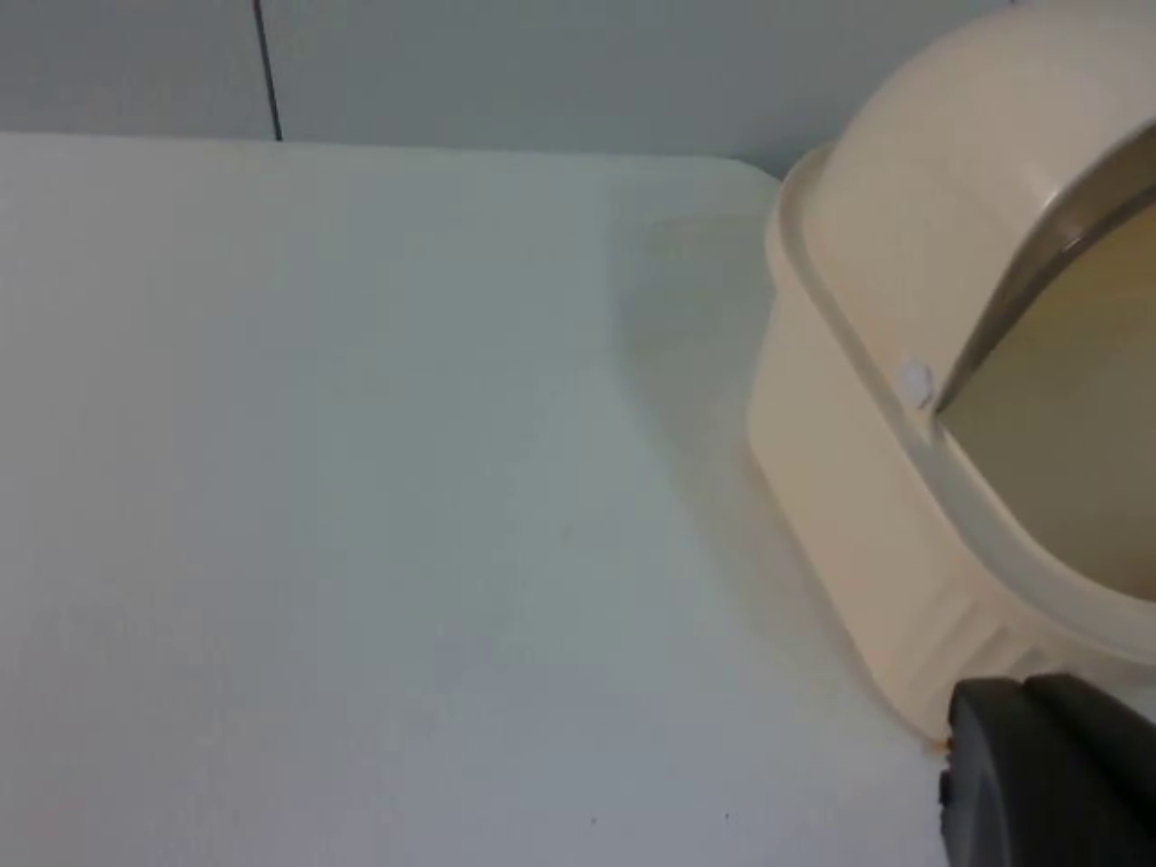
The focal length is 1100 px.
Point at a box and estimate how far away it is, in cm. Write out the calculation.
Position in the image: (869, 524)
Opposite edges: (951, 35), (951, 690)
Apparent span = 690 - 35 = 655 px
True span ~ 24.1 cm
Distance = focal length * true span / apparent span = 1100 * 24.1 / 655 = 40.5 cm
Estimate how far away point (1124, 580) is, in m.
0.522
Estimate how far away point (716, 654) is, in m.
0.487
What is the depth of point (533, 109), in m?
0.638
